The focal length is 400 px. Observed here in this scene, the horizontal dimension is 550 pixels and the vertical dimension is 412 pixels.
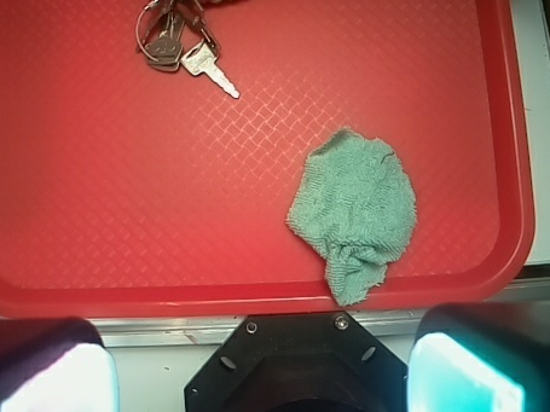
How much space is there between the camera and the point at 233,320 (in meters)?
0.285

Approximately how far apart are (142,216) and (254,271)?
0.297ft

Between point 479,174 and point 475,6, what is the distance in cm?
13.0

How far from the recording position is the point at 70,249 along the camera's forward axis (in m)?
0.281

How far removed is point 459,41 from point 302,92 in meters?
0.127

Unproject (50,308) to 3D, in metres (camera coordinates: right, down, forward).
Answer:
(-0.159, 0.073, 0.268)

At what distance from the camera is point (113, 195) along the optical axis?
0.284 m

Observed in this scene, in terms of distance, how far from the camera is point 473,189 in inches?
11.66

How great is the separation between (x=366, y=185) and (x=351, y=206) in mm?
18

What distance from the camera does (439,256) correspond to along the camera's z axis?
292 mm

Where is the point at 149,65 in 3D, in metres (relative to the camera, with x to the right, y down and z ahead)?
(-0.094, -0.105, 0.290)

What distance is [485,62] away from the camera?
0.299 meters

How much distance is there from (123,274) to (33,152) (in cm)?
11.6

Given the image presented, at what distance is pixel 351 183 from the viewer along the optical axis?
28.0 cm

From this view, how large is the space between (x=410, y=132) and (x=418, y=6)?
0.098 m

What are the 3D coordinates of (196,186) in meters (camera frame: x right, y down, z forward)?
(-0.057, -0.014, 0.287)

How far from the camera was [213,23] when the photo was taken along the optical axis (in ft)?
0.959

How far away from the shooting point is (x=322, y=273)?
287 millimetres
